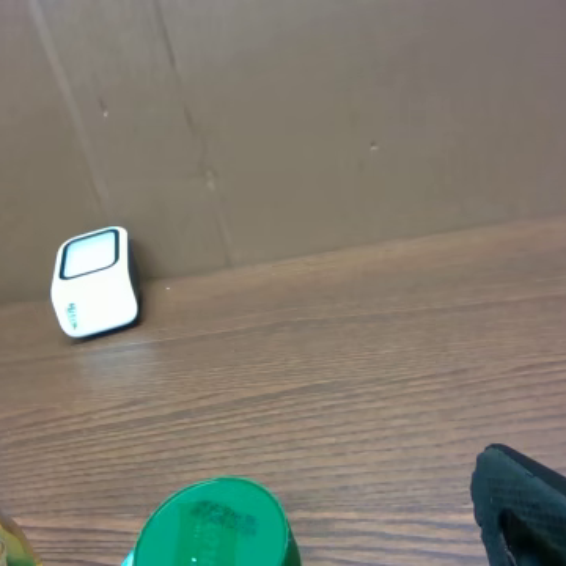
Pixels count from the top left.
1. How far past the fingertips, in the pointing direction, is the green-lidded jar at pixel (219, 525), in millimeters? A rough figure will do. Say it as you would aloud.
seventy-seven millimetres
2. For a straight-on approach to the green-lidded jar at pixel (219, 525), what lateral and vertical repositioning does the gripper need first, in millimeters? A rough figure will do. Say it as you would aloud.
five millimetres to the left, one hundred eight millimetres down
